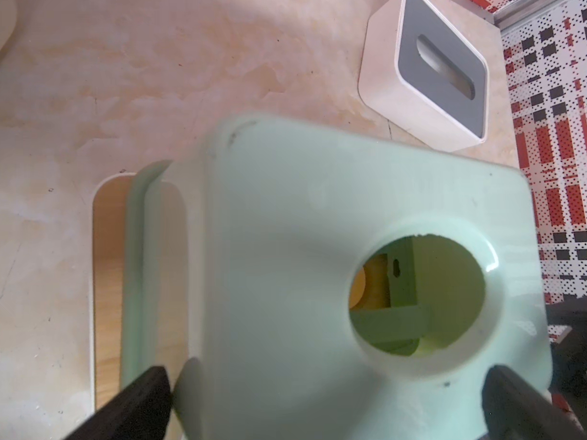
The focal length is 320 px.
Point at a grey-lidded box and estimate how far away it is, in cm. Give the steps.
Pixel: (440, 63)
Opposite edges: (368, 23), (484, 139)
Span in pixels = √((484 − 368)² + (139 − 23)²) = 164 px
Actual span ≈ 19.9 cm
Distance from the camera = focal length × actual span / span in pixels = 320 × 19.9 / 164 = 38.8 cm
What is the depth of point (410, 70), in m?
0.345
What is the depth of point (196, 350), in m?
0.087
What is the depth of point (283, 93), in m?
0.319
